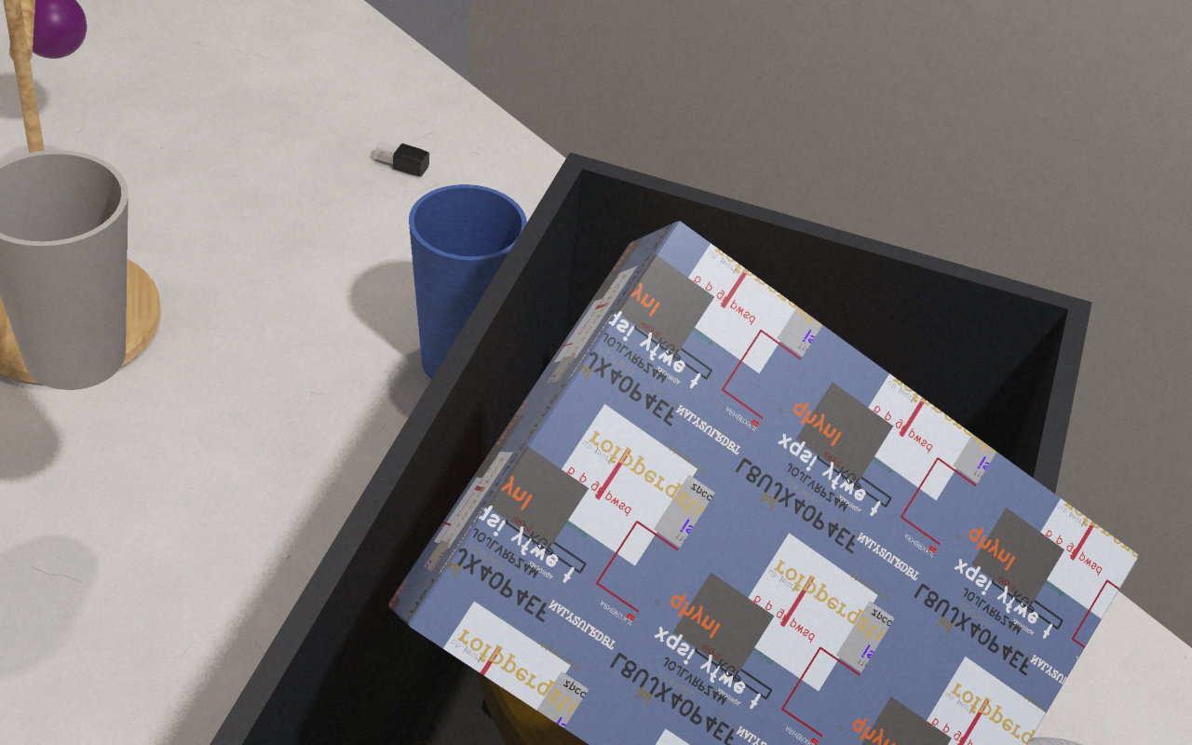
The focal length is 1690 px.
(1) between the ball at (58, 28) and the box at (754, 537) which is further from camera
Solution: The ball
(2) Camera-to-point at (441, 675) range? Measure in inches.
Solution: 34.0 inches
(3) Can you see whether the plug at (403, 157) or the cup at (69, 276) is farther from the camera?
Solution: The plug
